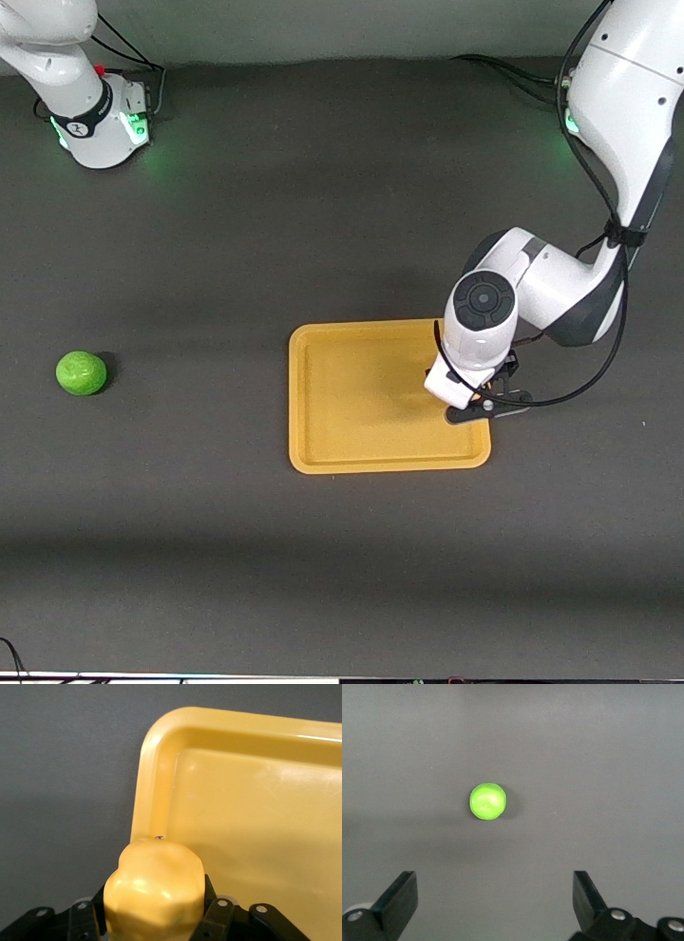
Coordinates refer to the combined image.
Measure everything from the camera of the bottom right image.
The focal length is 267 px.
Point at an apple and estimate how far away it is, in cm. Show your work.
Pixel: (488, 800)
Edge pixels: (469, 801), (506, 801)
Size in the image = 506 − 469 = 37 px
Actual size ≈ 7.7 cm
Depth = focal length × actual size ÷ size in the image = 267 × 7.7 ÷ 37 = 55.6 cm
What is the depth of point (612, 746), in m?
0.583
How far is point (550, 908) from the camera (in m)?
0.654
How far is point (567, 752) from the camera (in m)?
0.586
